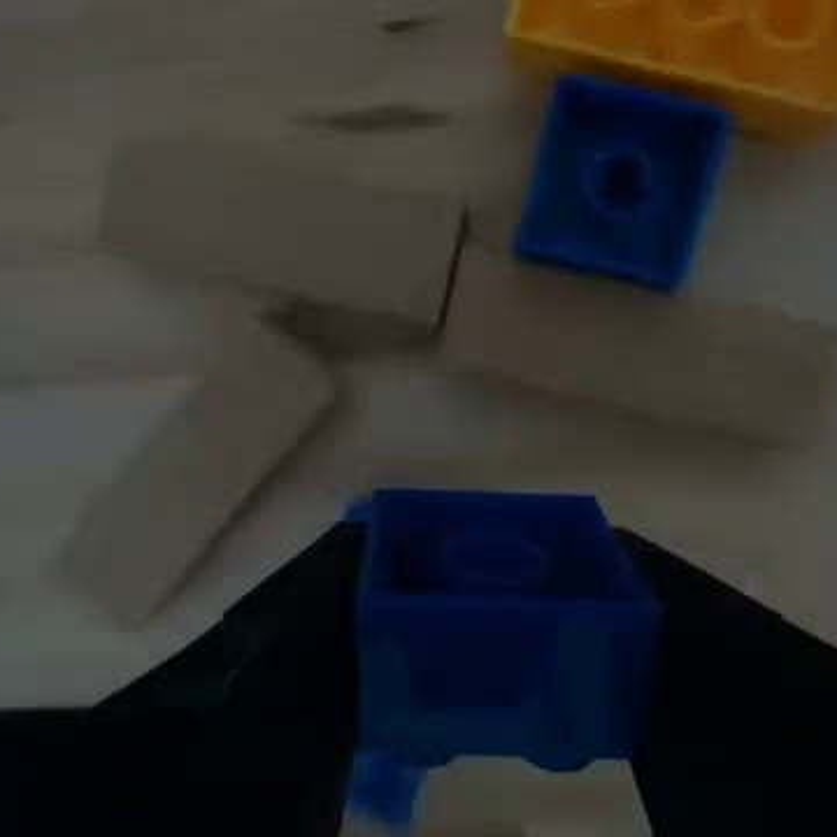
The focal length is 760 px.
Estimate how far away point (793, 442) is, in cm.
15.6
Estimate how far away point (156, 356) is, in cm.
17.6
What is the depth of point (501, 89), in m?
0.160
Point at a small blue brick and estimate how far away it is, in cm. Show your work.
Location: (498, 619)
Edges: (356, 627), (656, 633)
Span in the image = sqrt((656 - 356)**2 + (633 - 627)**2) = 300 px
Real span ~ 3.1 cm
Depth = focal length * real span / span in the image = 760 * 3.1 / 300 = 7.9 cm
